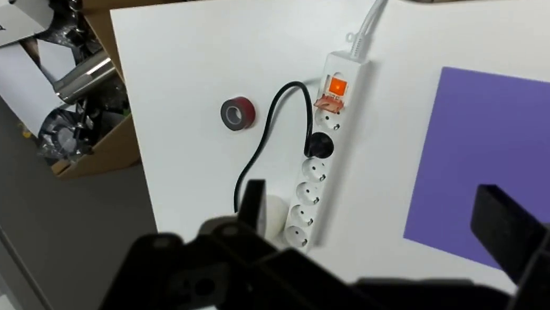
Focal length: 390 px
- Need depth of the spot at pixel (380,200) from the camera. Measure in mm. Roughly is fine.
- 567mm.
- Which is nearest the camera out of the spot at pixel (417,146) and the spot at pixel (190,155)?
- The spot at pixel (417,146).
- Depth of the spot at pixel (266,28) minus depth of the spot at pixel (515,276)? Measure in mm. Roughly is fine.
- 441mm.
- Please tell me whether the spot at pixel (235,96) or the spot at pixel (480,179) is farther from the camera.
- The spot at pixel (235,96).
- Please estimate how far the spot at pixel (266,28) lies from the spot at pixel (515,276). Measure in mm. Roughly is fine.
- 505mm.
